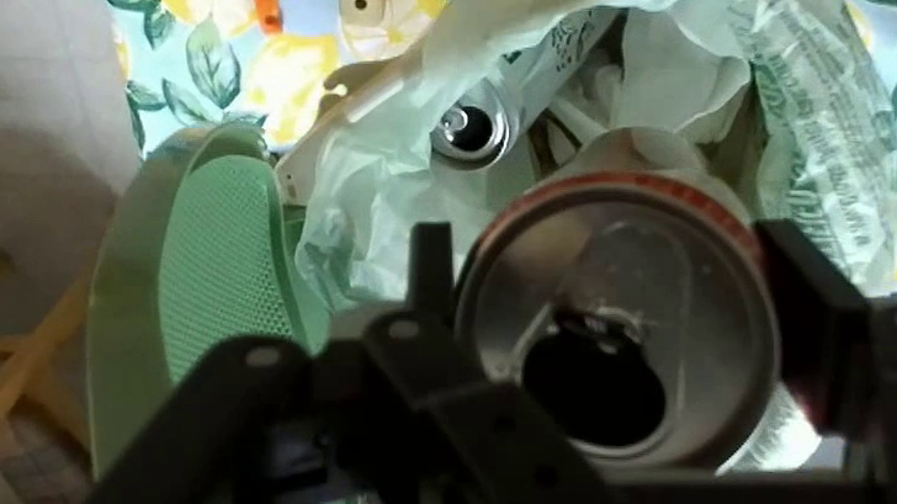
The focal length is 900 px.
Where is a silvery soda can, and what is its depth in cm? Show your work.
Position in the image: (615, 316)
Opposite edges: (529, 191), (751, 444)
Apparent span = √((751 - 529)² + (444 - 191)²) = 337 px
Physical span ≈ 5.5 cm
Distance from the camera = focal length · physical span / apparent span = 900 · 5.5 / 337 = 14.7 cm
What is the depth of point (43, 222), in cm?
174.1
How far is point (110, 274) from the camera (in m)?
0.165
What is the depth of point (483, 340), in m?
0.158
